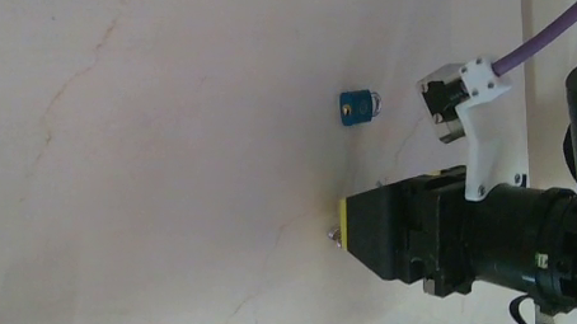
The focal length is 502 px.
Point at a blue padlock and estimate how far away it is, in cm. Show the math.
Pixel: (361, 107)
Opposite edges: (358, 91), (363, 123)
Size in the image = √((363 − 358)² + (123 − 91)²) = 32 px
Actual size ≈ 2.4 cm
Distance = focal length × actual size ÷ size in the image = 502 × 2.4 ÷ 32 = 37.6 cm
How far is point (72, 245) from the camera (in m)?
0.240
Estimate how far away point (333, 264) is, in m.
0.365
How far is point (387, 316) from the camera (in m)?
0.412
